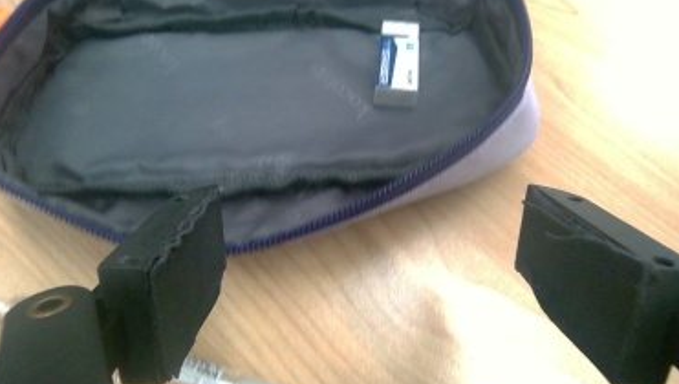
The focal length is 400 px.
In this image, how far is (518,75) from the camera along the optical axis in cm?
13.0

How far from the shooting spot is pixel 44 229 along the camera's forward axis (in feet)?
0.511

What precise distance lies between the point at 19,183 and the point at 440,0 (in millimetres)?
189

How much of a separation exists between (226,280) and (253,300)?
1.3 cm

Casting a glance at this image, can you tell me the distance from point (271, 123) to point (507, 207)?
10.2 centimetres

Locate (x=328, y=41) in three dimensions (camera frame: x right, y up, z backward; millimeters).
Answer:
(-5, 73, -190)

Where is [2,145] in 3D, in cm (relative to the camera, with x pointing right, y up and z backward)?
(-12.7, 1.8, -14.8)

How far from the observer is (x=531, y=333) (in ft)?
0.457

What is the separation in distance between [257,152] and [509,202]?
0.339 ft

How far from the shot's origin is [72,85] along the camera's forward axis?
0.569 ft

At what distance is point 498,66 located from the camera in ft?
0.569

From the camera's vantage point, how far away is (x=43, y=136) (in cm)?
15.8

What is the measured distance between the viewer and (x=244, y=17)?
0.632 ft

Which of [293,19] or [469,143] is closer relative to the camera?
[469,143]

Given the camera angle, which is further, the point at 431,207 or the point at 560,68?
the point at 560,68

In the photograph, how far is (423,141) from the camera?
15.5 cm

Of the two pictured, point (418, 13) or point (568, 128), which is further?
point (418, 13)

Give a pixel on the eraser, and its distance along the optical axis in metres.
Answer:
(398, 63), 0.169 metres
